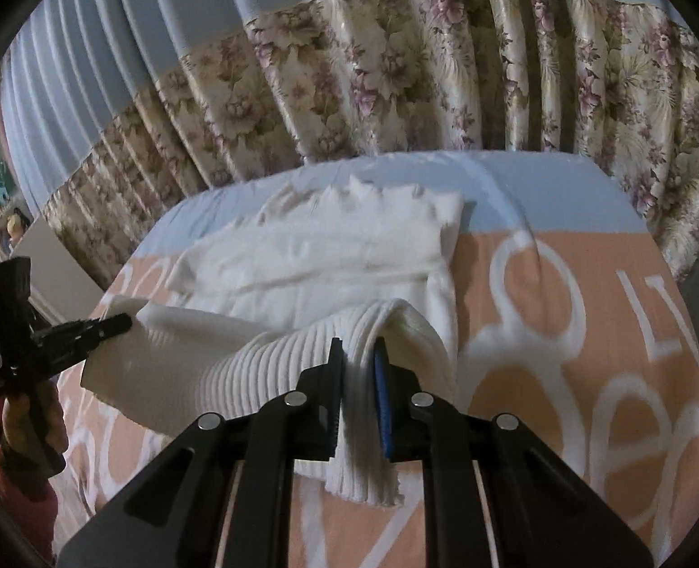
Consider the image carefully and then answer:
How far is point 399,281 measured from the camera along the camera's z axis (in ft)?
0.90

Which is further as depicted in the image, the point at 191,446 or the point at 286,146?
the point at 286,146

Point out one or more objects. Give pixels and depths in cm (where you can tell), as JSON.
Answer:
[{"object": "cover", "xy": [534, 192], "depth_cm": 31.4}, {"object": "hem", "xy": [272, 368]}]

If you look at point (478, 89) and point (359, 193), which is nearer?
point (359, 193)

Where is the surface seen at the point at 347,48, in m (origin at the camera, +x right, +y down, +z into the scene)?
(-0.007, -0.494, 0.433)

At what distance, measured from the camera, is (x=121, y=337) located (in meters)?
0.19

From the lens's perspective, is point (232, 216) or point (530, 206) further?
point (232, 216)

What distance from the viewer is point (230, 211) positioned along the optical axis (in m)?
0.52

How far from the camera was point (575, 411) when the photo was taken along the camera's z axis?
14.5 cm

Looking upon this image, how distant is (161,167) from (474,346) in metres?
1.16

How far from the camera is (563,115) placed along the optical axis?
1.351 feet

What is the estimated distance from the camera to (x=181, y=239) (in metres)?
0.51

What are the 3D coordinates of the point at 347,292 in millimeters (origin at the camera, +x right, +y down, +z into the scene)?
(-3, 9, 286)

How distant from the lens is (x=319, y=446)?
2.52 inches

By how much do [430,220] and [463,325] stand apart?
0.438 feet

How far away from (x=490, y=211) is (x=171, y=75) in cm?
93.9

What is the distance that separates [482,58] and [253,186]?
2.001ft

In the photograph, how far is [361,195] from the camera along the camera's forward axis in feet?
1.31
